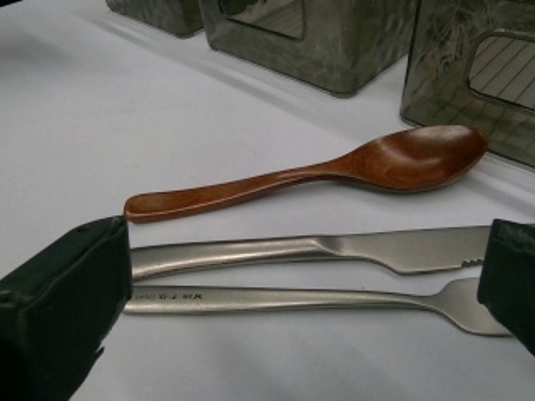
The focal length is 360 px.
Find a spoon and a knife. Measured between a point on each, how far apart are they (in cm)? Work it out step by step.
Spoon: at (413, 161), depth ~ 17.6 cm
Knife: at (433, 249), depth ~ 15.4 cm
Difference in the image plane ~ 4.0 cm
Depth difference = 17.6 - 15.4 = 2.2 cm
Distance = sqrt(difference in the image plane**2 + depth difference**2) = sqrt(4.0**2 + 2.2**2) = 4.6 cm
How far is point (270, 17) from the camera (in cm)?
27.1
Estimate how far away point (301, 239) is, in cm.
16.2
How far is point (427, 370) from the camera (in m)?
0.124
